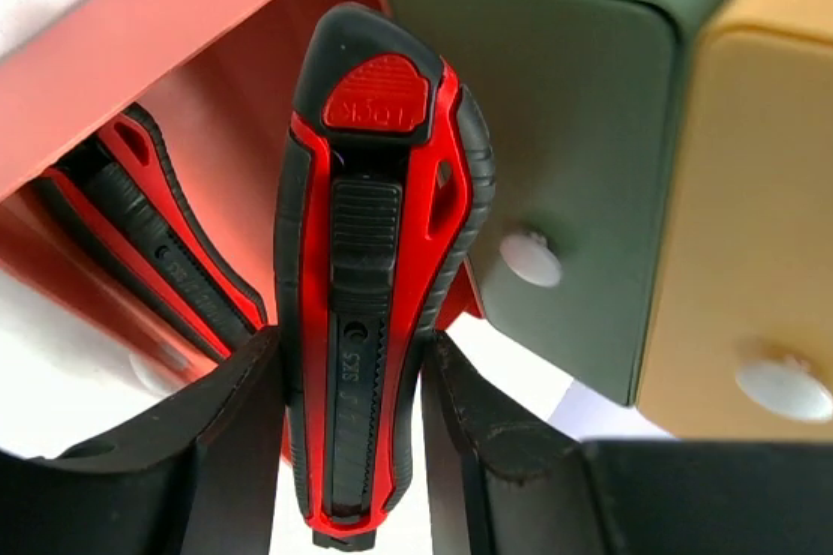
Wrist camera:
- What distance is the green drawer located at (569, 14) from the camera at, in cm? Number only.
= 10.7
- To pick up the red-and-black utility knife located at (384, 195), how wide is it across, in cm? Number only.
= 3.5
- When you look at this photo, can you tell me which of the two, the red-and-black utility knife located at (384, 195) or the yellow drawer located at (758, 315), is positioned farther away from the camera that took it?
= yellow drawer
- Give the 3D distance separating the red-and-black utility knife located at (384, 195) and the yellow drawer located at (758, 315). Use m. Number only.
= 0.093
